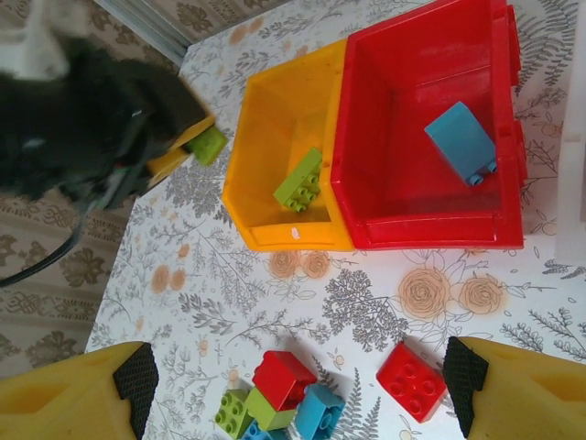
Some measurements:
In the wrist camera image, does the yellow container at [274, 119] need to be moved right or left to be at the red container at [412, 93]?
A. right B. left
A.
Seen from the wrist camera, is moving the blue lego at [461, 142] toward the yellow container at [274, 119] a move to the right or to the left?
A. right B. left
B.
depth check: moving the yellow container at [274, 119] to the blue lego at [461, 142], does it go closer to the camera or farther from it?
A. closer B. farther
A.
